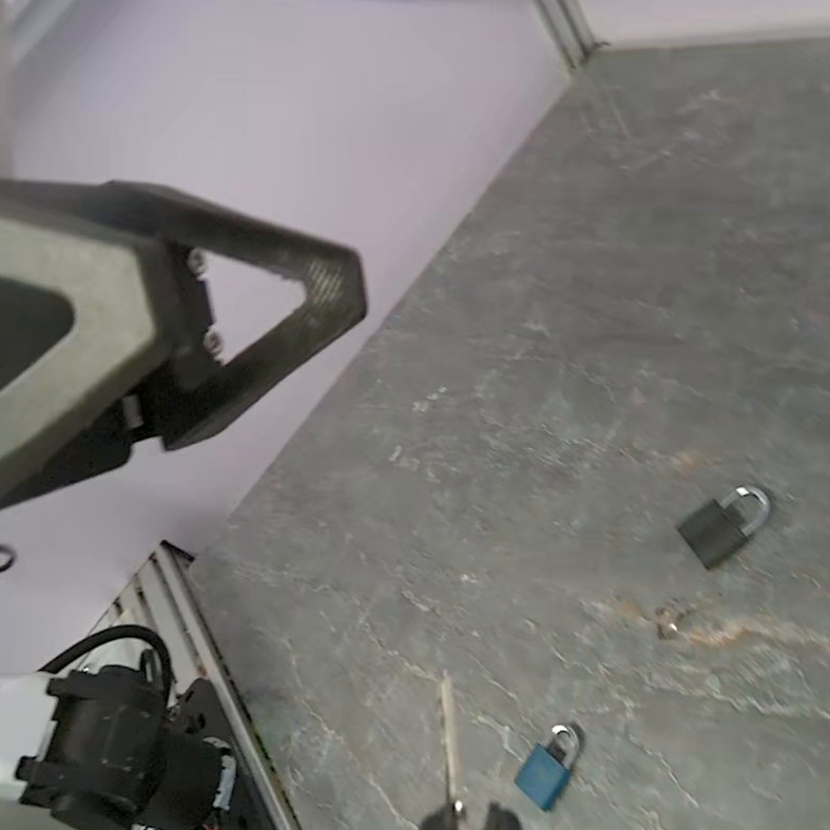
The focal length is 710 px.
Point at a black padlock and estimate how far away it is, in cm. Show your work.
Pixel: (715, 528)
Endpoints: (692, 549), (766, 493)
Span in the image = √((766 − 692)² + (549 − 493)²) = 93 px
Actual span ≈ 5.3 cm
Depth = focal length × actual span / span in the image = 710 × 5.3 / 93 = 40.5 cm
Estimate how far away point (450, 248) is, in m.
0.765
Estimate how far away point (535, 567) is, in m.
0.483
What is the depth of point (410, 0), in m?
0.737
